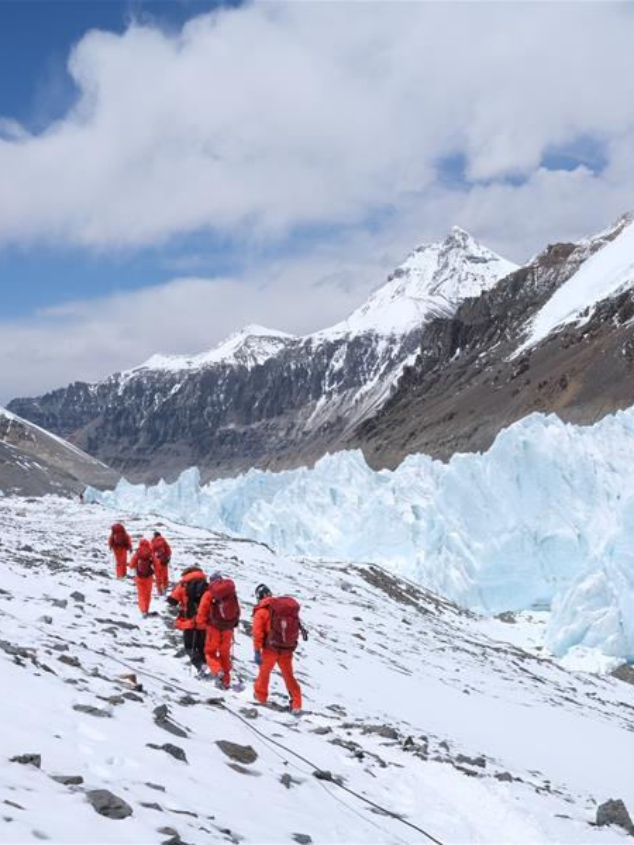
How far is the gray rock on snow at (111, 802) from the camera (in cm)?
493.4
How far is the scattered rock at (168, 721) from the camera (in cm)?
718.9
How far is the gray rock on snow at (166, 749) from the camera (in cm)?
639.8
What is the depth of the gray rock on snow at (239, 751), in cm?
699.6
